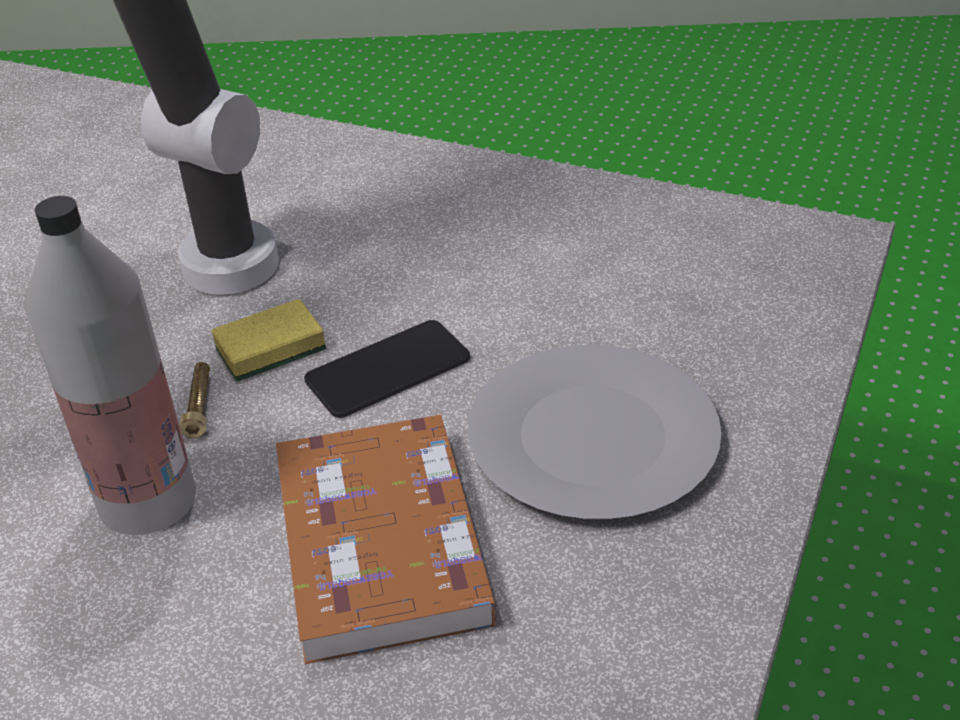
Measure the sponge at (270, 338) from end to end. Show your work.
True size ≈ 10.1 cm
Edge pixels: (221, 356), (316, 322)
Size in pixels = √((316 - 221)² + (356 - 322)²) = 101 px
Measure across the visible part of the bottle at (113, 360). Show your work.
True size ≈ 8.6 cm
Edge pixels: (51, 381), (157, 346)
Size in pixels = √((157 - 51)² + (381 - 346)²) = 112 px
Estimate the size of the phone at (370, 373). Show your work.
True size ≈ 15.6 cm
Edge pixels: (318, 397), (454, 337)
Size in pixels = √((454 - 318)² + (397 - 337)²) = 149 px
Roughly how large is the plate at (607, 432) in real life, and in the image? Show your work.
True size ≈ 23.3 cm
Edge pixels: (467, 432), (720, 432)
Size in pixels = 720 - 467 = 253 px
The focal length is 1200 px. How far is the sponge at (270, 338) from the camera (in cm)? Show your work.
Distance = focal length × true size / size in pixels = 1200 × 10.1 / 101 = 120.0 cm
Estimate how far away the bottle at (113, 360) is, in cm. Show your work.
Distance = focal length × true size / size in pixels = 1200 × 8.6 / 112 = 92.1 cm
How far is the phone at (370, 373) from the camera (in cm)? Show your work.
Distance = focal length × true size / size in pixels = 1200 × 15.6 / 149 = 125.6 cm
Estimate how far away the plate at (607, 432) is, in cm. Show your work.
Distance = focal length × true size / size in pixels = 1200 × 23.3 / 253 = 110.5 cm
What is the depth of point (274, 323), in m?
1.225
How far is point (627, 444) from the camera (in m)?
1.103
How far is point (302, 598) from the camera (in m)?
0.947
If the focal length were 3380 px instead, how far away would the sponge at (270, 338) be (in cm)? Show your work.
Distance = focal length × true size / size in pixels = 3380 × 10.1 / 101 = 338.0 cm
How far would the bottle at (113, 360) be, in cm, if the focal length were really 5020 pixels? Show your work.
Distance = focal length × true size / size in pixels = 5020 × 8.6 / 112 = 385.5 cm
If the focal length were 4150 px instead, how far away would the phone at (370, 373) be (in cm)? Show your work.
Distance = focal length × true size / size in pixels = 4150 × 15.6 / 149 = 434.5 cm
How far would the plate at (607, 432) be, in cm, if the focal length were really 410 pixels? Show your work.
Distance = focal length × true size / size in pixels = 410 × 23.3 / 253 = 37.8 cm
